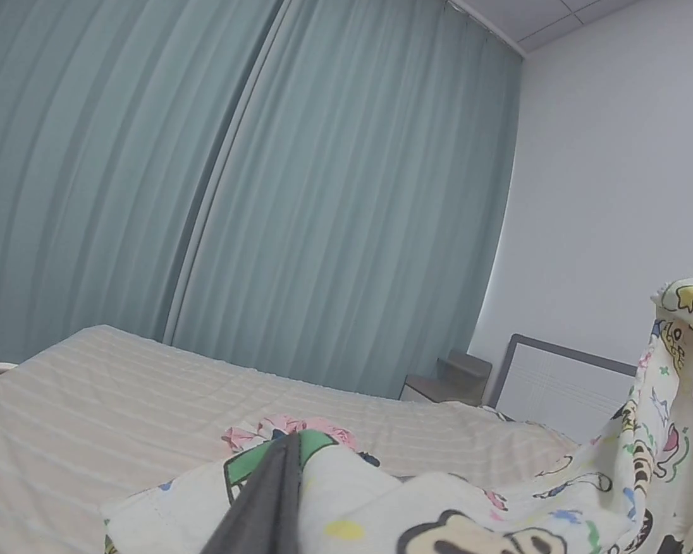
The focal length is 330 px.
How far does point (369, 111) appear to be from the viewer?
162.7cm

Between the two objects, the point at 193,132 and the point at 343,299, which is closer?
the point at 193,132

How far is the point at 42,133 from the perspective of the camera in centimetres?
100.8

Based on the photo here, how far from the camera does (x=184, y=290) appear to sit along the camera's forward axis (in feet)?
4.322

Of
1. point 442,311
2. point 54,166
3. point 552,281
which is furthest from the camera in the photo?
point 442,311

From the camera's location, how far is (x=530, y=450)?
39.76 inches

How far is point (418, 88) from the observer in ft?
5.698

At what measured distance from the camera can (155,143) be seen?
122.9 cm

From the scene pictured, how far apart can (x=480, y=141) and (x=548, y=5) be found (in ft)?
3.559

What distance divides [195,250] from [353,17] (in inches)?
60.74

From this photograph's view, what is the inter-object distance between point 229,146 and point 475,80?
1661mm

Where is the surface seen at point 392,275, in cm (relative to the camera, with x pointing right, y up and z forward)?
(24.4, 1.0, 174.8)

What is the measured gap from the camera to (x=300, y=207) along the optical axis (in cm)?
152.6

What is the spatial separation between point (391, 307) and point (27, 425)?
160.0 cm

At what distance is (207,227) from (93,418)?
0.952m

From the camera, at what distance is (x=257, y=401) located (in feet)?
3.213

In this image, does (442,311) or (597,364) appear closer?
(597,364)

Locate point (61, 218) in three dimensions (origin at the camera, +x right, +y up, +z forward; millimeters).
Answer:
(-1239, 253, 1099)

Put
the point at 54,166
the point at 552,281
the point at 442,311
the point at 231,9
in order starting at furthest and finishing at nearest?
the point at 442,311
the point at 552,281
the point at 231,9
the point at 54,166

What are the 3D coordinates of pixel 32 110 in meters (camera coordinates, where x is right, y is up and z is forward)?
(-1.400, 0.763, 0.966)

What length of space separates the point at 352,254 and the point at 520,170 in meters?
1.303

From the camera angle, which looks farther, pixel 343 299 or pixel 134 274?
pixel 343 299

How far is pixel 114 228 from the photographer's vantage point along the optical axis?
1.195m
